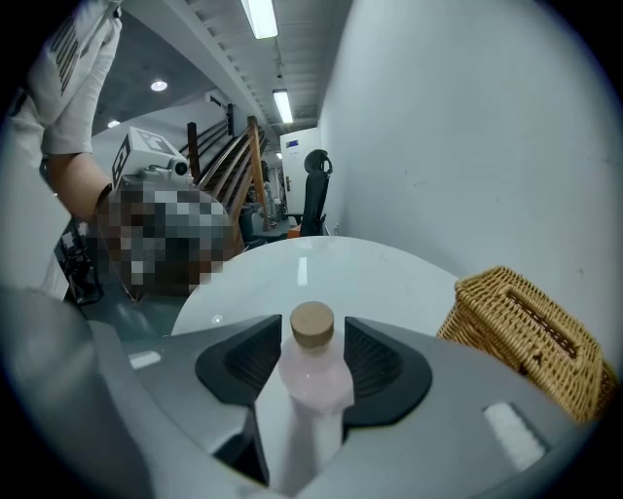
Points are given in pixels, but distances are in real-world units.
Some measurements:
**How far apart, point to point, are the point at [225, 194] and the point at [240, 199]? Use a full sentence.**
The segment joining the point at [225, 194] and the point at [240, 199] has a length of 0.5 metres.

**If you measured from the camera, would the point at [371, 233] or the point at [238, 262] be closer? Use a full sentence.**
Of the point at [371, 233] and the point at [238, 262], the one in front from the camera's view is the point at [238, 262].

**Please tell me the depth of the point at [200, 237] as seen from the camera. Use a full sentence.**
The range from the camera to the point at [200, 237] is 0.1 metres.

**How far is the point at [260, 135] from where the picture was taken? Use a full sentence.**
The estimated depth of the point at [260, 135] from the camera is 2.8 metres.

**The point at [240, 199] — depth? Tell me briefly.**
The point at [240, 199] is at a depth of 2.0 metres.

**Estimate depth: the point at [227, 181]. Use a full sentence.**
The distance from the camera to the point at [227, 181] is 1.7 metres.

**The point at [238, 262] from the point at [227, 181], distance? Use a full sentence.**
The distance from the point at [238, 262] to the point at [227, 181] is 1.8 metres.

